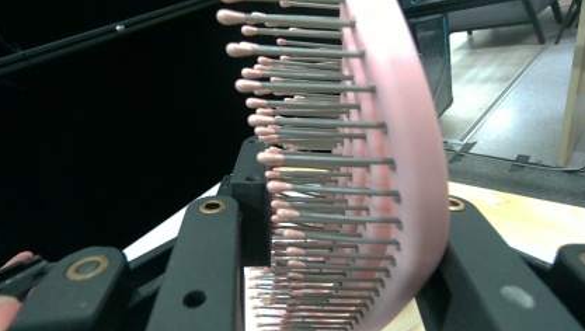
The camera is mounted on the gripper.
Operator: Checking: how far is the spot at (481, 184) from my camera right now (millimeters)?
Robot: From where the picture was taken, the spot at (481, 184) is about 1385 millimeters away.
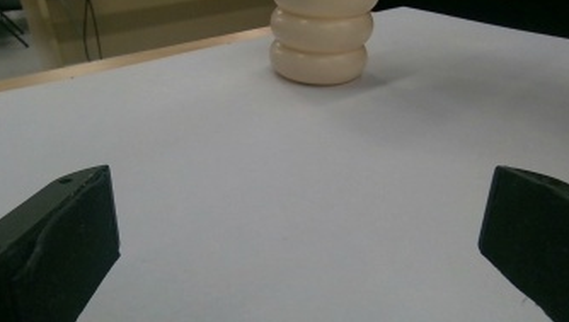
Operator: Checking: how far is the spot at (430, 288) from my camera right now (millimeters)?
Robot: From where the picture was taken, the spot at (430, 288) is about 178 millimeters away.
